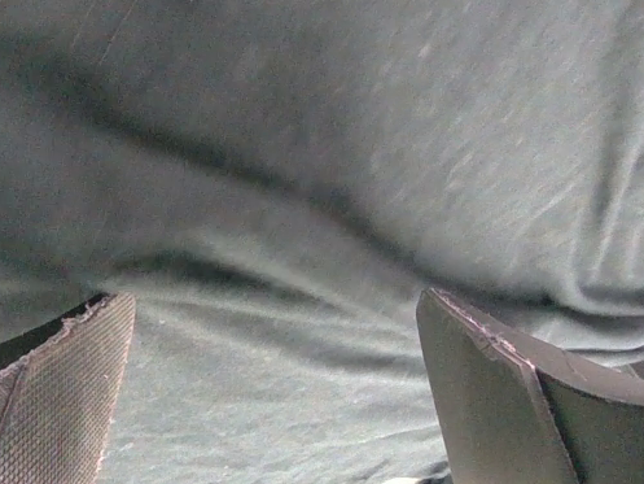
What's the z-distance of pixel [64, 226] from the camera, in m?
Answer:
0.127 m.
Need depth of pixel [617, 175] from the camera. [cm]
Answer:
23.8 cm.
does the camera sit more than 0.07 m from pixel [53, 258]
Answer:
Yes.
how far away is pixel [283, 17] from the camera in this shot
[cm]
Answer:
12.0 cm.
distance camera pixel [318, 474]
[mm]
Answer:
312 mm.
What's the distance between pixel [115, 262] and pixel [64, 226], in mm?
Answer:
20 mm.
